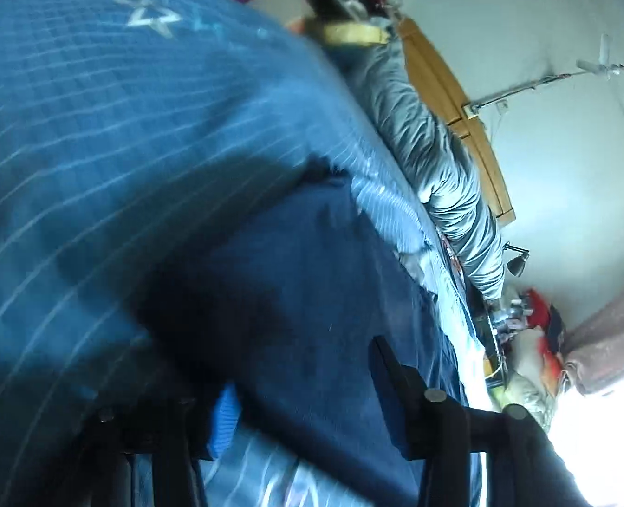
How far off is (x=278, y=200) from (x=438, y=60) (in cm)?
170.7

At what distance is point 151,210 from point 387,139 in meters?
1.079

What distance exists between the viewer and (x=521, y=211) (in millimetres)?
1583

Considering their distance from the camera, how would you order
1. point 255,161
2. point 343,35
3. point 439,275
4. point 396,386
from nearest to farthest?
point 396,386
point 255,161
point 439,275
point 343,35

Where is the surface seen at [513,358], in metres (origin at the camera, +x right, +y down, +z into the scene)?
(1.348, 0.675, 1.475)

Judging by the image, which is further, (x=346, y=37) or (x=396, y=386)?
(x=346, y=37)

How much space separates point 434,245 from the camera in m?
0.921

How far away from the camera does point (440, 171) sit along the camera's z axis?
3.316 ft

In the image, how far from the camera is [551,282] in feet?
5.728

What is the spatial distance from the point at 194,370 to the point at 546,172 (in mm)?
2161

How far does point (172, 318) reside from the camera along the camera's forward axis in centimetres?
10.5

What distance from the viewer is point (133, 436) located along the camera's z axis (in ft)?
0.189

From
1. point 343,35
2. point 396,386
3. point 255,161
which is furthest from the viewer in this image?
point 343,35

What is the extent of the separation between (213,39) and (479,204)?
53.15 inches

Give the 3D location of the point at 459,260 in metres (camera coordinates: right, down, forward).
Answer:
(0.758, 0.025, 1.336)

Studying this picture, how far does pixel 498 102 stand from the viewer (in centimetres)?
130.3

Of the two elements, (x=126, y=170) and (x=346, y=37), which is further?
(x=346, y=37)

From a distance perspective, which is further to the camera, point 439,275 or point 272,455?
point 439,275

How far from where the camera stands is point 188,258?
12.4 cm

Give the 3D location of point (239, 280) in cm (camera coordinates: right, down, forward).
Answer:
(-3.6, 1.3, 13.7)

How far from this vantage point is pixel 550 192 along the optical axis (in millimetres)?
1448

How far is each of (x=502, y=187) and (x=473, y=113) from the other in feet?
1.684

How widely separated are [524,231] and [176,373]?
87.22 inches
